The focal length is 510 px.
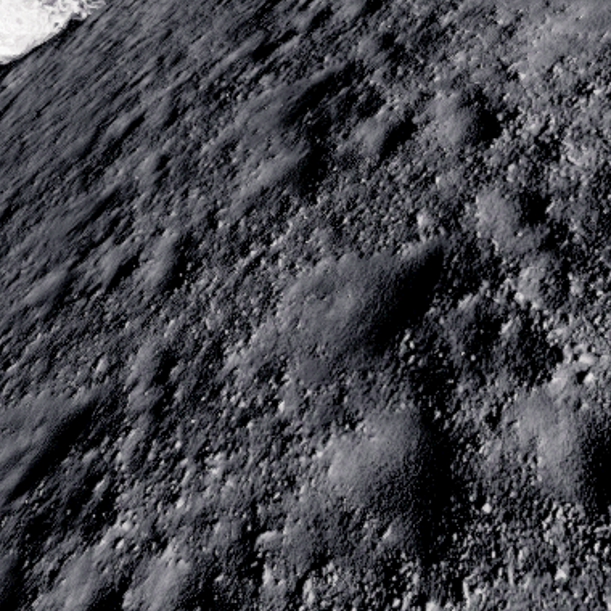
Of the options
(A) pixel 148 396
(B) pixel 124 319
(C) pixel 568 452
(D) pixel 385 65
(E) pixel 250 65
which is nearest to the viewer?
(C) pixel 568 452

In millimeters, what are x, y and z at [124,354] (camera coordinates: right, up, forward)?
(-2197, -562, 6149)

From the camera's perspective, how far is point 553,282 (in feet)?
15.0

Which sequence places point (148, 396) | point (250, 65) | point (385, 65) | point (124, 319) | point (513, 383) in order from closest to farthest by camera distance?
1. point (513, 383)
2. point (148, 396)
3. point (124, 319)
4. point (385, 65)
5. point (250, 65)

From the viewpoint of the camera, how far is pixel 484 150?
5.64 m

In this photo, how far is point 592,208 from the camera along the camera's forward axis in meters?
4.79

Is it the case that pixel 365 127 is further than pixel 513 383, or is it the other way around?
pixel 365 127

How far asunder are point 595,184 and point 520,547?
10.5ft

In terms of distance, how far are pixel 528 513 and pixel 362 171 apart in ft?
12.9

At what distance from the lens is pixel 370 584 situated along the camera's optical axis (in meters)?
3.92

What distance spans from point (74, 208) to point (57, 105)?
5422 mm

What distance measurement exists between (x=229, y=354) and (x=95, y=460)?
1.76 meters

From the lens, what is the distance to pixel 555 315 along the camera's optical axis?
4.41 metres

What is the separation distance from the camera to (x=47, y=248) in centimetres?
834

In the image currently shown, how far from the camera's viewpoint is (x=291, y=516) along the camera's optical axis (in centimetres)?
436

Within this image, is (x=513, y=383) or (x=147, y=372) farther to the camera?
(x=147, y=372)

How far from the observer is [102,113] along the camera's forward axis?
1064 centimetres

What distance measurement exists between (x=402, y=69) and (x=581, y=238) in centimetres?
374

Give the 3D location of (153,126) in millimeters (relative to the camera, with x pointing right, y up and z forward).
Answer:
(-2929, 3455, 9258)

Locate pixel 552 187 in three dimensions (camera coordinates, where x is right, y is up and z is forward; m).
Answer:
(2.33, 1.17, 5.06)

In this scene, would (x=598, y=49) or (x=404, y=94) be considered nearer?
(x=598, y=49)

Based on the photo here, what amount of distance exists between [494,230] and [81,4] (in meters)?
16.1

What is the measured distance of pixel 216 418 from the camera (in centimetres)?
514
